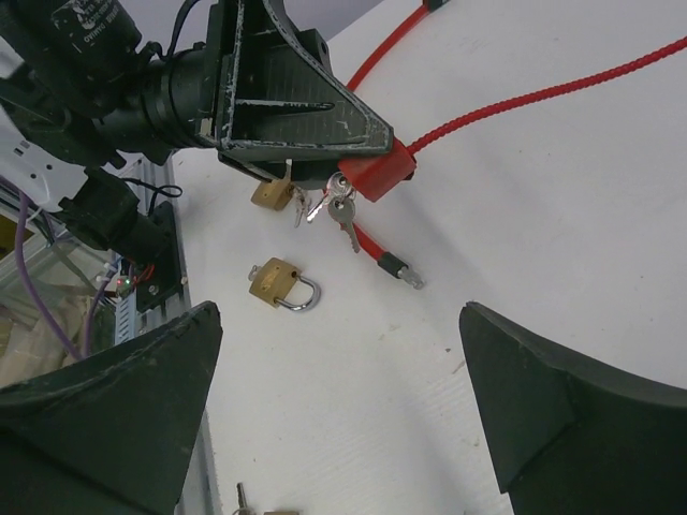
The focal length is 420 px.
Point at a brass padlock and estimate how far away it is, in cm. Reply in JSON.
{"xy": [273, 279], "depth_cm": 44.0}
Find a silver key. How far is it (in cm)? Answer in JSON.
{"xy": [339, 188], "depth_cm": 21.6}
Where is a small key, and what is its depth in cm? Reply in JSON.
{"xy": [341, 209], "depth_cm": 21.5}
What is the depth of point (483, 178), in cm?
40.8
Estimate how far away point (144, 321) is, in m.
0.535
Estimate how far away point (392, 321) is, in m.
0.370
